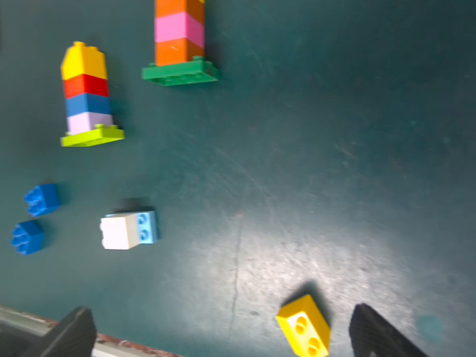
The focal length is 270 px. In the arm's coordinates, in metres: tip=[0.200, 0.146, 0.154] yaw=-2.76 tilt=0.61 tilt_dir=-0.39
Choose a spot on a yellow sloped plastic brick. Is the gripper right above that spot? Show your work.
Yellow sloped plastic brick: pixel (85, 58)
Where the gripper would land: (295, 228)
Offset right in the image ≈ -0.221 m
Offset up in the image ≈ 0.153 m
Image right, in the arm's axes = (cos(yaw), sin(yaw)) = (cos(-2.76), sin(-2.76)) = (-0.928, -0.372)
Image up, in the arm's axes = (-sin(yaw), cos(yaw)) = (0.372, -0.928)
Move = offset right × image right + offset up × image up = -0.221 × (-0.928, -0.372) + 0.153 × (0.372, -0.928) = (0.262, -0.060) m
Target = tip + move = (0.200, 0.146) + (0.262, -0.060) = (0.462, 0.086) m
Length of the move = √(0.262² + (-0.060)²) = 0.269 m
Lined up (within 0.02 m)? 0.269 ≥ 0.02, so no
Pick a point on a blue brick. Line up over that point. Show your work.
Blue brick: pixel (42, 200)
Where the gripper would land: (295, 228)
Offset right in the image ≈ -0.321 m
Offset up in the image ≈ 0.000 m
Image right, in the arm's axes = (cos(yaw), sin(yaw)) = (cos(-2.76), sin(-2.76)) = (-0.928, -0.372)
Image up, in the arm's axes = (-sin(yaw), cos(yaw)) = (0.372, -0.928)
Move = offset right × image right + offset up × image up = -0.321 × (-0.928, -0.372) + 0.000 × (0.372, -0.928) = (0.298, 0.119) m
Target = tip + move = (0.200, 0.146) + (0.298, 0.119) = (0.498, 0.265) m
Length of the move = √(0.298² + 0.119²) = 0.321 m
Lined up before moving (within 0.02 m)? 0.321 ≥ 0.02, so no
